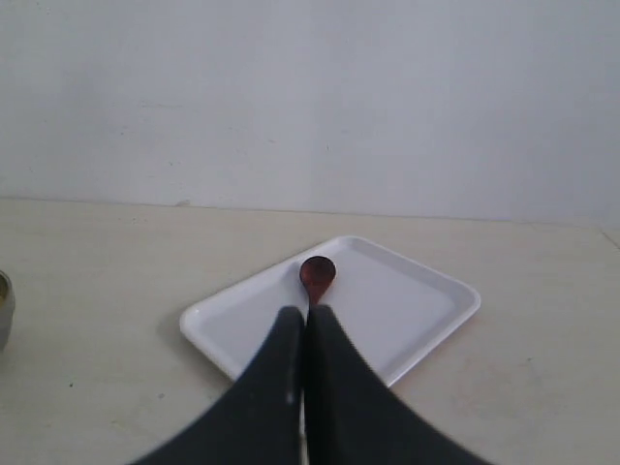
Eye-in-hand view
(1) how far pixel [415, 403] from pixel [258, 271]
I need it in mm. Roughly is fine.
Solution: 232
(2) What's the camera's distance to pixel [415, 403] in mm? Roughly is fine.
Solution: 376
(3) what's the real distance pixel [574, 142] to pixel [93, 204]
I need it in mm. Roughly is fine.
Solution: 661
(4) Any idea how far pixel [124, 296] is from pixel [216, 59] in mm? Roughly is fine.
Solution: 307
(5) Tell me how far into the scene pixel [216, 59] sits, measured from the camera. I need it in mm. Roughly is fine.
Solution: 601
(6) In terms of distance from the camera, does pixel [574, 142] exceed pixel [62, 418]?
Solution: Yes.
